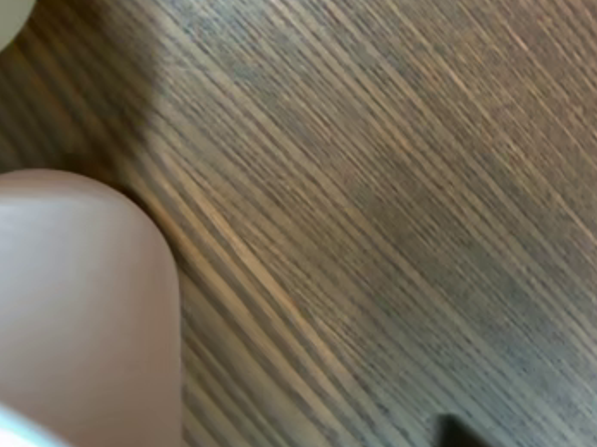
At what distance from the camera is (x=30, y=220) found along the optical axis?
0.324ft

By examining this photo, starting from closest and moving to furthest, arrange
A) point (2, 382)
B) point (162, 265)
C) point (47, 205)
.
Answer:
point (2, 382) → point (47, 205) → point (162, 265)

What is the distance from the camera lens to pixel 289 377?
14.7 cm

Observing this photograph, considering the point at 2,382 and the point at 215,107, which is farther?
the point at 215,107

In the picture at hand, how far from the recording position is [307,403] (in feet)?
0.486

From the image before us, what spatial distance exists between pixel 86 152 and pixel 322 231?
0.198 feet

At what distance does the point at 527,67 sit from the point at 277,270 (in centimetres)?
7.3

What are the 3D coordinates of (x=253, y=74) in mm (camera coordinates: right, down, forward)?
(-10, -34, 128)

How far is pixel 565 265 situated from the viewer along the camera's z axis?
0.134 metres

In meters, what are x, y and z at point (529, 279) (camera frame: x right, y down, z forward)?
(0.056, 0.014, 0.135)

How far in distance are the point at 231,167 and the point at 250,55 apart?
0.026 metres

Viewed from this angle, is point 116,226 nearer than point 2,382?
No

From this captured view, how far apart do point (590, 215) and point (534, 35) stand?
0.043 m

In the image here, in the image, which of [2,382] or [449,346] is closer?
[2,382]

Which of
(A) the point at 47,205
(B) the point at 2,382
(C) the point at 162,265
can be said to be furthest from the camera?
(C) the point at 162,265

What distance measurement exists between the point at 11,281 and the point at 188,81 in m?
0.068

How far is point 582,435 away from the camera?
0.474ft

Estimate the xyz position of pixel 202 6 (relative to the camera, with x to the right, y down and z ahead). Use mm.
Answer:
(-21, -48, 125)

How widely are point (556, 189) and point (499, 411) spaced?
0.059 m

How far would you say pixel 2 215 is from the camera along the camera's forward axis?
97mm

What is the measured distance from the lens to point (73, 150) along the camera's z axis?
5.34 inches

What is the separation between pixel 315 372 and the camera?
0.477 ft

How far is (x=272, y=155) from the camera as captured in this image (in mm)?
132
